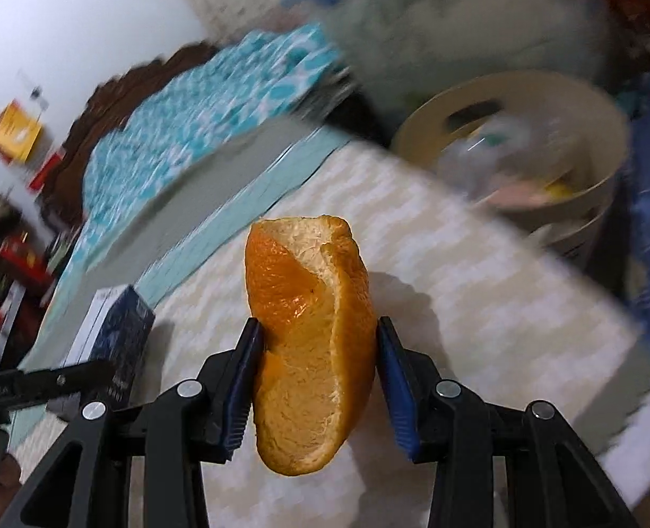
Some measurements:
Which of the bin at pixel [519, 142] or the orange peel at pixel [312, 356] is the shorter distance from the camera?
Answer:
the orange peel
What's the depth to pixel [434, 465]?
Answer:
103 mm
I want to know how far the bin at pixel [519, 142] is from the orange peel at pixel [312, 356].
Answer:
205 mm
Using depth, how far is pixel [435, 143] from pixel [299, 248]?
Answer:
267 mm
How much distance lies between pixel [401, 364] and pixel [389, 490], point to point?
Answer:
62 mm
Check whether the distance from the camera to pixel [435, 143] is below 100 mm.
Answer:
nope
